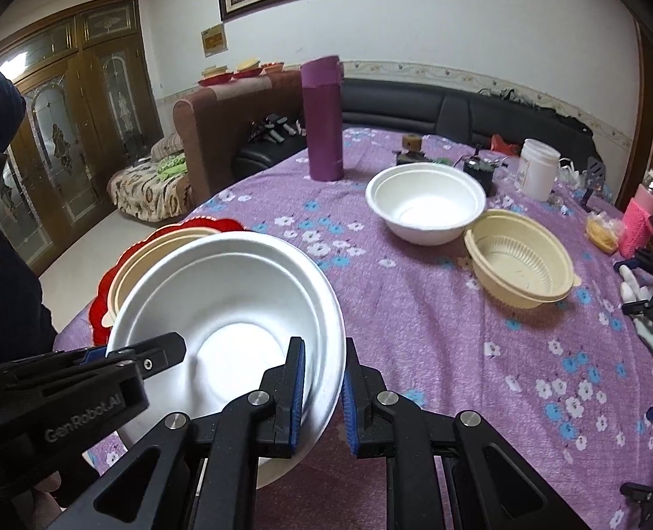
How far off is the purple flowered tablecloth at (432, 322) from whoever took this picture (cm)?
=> 24.2 cm
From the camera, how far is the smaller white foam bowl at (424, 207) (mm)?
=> 370 mm
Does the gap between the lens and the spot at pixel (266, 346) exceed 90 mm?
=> yes
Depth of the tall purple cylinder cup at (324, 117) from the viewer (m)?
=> 0.401 m
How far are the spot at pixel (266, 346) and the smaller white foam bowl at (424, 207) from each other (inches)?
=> 12.3 in
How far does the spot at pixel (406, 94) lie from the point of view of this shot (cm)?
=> 128.5 cm
